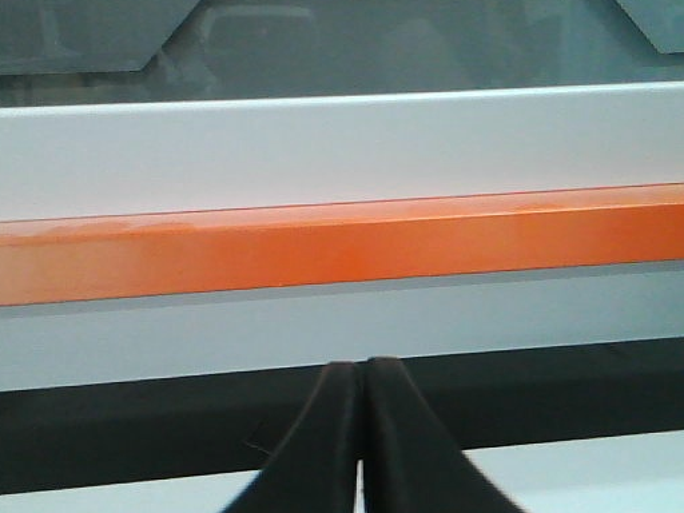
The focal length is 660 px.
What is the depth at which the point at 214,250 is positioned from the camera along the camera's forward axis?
215 millimetres

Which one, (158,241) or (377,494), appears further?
(158,241)

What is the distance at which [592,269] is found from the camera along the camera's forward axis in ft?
0.790

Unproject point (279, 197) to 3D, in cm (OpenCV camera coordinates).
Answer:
(-2.2, -2.1, 23.5)

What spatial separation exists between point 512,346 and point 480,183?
67 millimetres

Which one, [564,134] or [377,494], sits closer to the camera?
[377,494]

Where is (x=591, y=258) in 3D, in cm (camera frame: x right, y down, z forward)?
(8.6, 0.1, 22.6)

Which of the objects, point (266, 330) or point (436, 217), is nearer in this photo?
point (436, 217)

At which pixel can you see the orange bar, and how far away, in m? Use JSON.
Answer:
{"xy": [376, 245], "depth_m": 0.220}

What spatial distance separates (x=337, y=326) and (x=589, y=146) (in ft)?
0.374

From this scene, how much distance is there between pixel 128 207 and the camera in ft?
0.758

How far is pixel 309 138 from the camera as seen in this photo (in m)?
0.228

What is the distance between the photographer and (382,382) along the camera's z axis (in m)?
0.105

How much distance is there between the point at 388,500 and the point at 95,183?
183mm

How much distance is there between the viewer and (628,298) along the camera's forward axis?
0.816 ft

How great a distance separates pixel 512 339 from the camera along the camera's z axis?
256 mm

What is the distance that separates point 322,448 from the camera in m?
0.086

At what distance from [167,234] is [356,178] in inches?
2.67
